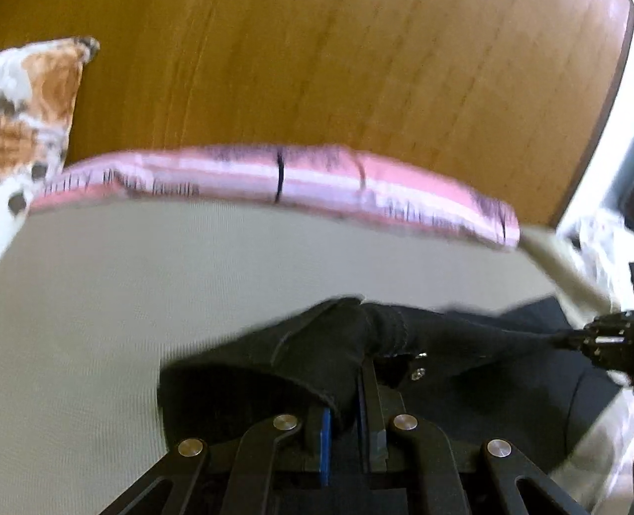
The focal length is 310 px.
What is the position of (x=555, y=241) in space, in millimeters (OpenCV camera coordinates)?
(808, -75, 821)

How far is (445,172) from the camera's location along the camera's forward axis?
73.8 cm

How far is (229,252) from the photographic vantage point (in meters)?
0.372

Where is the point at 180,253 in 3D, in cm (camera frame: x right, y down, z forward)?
(-16.5, -0.8, 34.6)

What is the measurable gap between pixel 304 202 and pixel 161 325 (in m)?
0.301

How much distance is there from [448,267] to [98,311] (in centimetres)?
53.4

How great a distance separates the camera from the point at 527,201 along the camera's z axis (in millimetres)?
834

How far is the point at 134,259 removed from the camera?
0.314 metres

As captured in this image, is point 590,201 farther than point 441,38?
Yes

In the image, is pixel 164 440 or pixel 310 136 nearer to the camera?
pixel 164 440

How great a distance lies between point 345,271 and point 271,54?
42.8 centimetres

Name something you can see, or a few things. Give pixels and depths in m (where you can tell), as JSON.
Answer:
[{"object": "black pants", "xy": [290, 359]}, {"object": "bed", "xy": [116, 294], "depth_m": 0.270}]

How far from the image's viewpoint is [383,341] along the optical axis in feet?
0.423

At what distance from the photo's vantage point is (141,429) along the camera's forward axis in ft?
0.591

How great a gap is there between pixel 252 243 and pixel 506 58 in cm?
75.4

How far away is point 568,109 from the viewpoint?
0.648 metres

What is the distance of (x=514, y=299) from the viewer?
522 millimetres

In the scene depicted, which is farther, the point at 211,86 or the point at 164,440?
the point at 211,86
